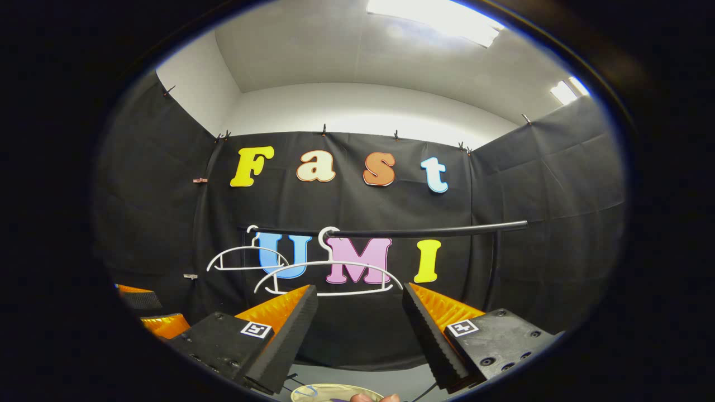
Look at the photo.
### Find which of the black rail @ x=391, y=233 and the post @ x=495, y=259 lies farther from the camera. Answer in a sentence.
Comparing the black rail @ x=391, y=233 with the post @ x=495, y=259, the object at greater depth is the black rail.

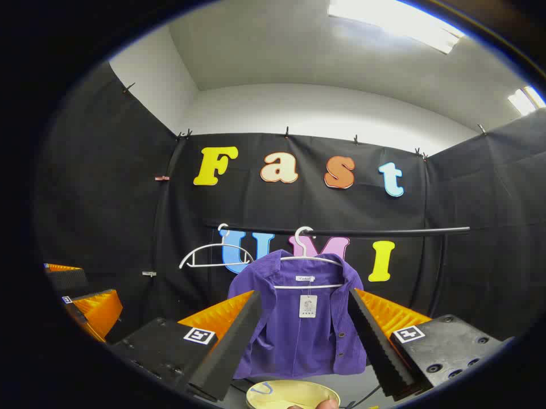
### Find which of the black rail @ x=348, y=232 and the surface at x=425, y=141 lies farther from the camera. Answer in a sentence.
Comparing the black rail @ x=348, y=232 with the surface at x=425, y=141, the object at greater depth is the surface at x=425, y=141.

